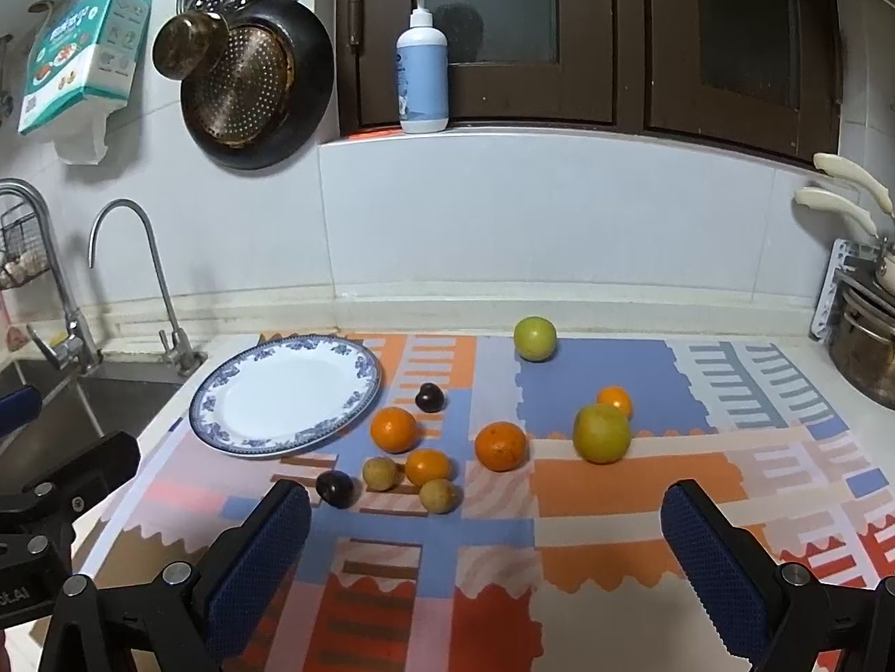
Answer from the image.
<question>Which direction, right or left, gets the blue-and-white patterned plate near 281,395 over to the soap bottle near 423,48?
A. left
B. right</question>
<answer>B</answer>
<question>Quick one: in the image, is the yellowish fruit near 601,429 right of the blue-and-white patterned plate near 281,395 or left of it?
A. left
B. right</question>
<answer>B</answer>
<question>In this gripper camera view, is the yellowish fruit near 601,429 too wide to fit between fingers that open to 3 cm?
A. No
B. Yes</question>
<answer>B</answer>
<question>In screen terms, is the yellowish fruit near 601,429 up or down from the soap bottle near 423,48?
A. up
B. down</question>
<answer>B</answer>
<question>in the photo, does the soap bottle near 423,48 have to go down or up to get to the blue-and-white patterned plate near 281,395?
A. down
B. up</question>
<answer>A</answer>
